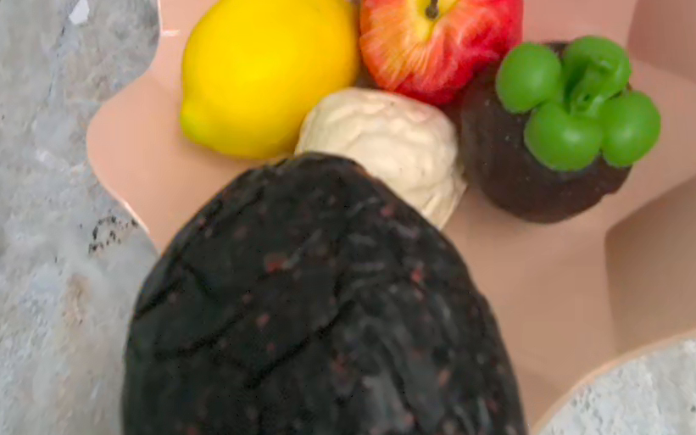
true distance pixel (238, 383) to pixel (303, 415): 0.8 cm
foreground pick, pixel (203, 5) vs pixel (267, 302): pixel (267, 302)
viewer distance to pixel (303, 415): 6.7 cm
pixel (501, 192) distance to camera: 19.2 cm
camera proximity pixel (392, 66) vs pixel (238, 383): pixel (238, 383)
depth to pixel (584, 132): 16.6 cm
